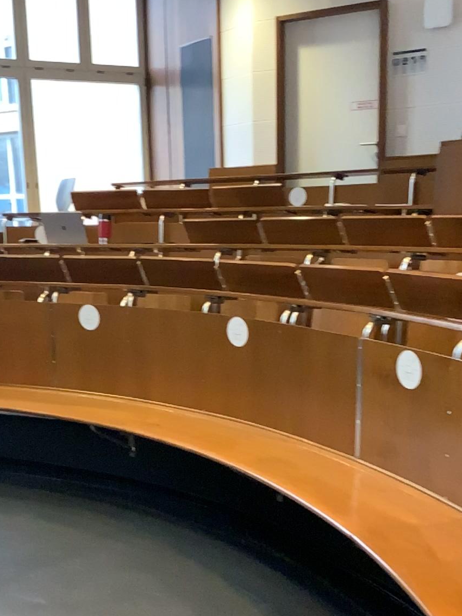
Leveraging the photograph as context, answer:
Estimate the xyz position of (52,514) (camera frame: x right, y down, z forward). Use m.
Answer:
(-0.90, 1.04, 4.27)

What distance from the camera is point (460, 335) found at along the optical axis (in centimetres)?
299

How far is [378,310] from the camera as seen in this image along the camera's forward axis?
344 cm

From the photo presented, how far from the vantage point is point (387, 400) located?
3.36 m

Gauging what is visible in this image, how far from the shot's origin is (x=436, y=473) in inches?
120

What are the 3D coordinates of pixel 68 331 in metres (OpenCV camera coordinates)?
(-0.92, 0.13, 4.90)

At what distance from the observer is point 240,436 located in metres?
3.80

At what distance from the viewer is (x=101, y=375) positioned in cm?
478

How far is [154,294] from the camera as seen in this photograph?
15.0 feet

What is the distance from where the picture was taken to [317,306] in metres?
3.77

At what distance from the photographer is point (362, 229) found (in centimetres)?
484
